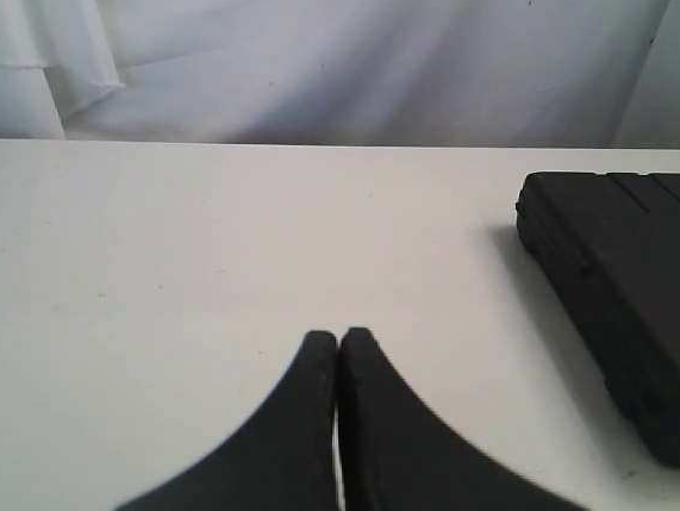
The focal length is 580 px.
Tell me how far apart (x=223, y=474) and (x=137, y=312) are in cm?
38.5

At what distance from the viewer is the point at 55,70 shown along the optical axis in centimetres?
76.6

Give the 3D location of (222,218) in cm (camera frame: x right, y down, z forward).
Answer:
(-10.9, -3.4, 54.1)

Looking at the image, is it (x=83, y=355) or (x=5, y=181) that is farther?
(x=5, y=181)

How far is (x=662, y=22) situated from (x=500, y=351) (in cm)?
60.5

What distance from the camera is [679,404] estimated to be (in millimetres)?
310

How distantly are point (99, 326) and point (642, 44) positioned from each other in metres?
0.76

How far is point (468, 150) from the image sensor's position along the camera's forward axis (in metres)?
0.69

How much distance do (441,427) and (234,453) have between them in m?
0.03

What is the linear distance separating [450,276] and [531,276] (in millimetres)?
66

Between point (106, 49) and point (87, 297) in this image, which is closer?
point (87, 297)

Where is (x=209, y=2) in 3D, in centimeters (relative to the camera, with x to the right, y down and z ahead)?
(-16.5, -31.9, 73.5)

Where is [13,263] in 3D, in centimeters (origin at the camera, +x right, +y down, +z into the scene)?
(-26.3, 0.7, 47.4)

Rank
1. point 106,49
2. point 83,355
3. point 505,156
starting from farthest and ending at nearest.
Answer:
point 106,49
point 505,156
point 83,355

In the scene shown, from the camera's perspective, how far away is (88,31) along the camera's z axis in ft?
2.38

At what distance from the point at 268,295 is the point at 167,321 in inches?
2.99

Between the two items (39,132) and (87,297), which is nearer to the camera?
(87,297)

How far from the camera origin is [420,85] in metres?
0.81

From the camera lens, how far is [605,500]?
31.6cm

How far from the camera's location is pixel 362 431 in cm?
8.0

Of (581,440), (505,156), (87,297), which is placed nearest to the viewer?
(581,440)

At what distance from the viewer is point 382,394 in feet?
0.29

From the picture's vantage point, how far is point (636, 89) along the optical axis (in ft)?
2.69
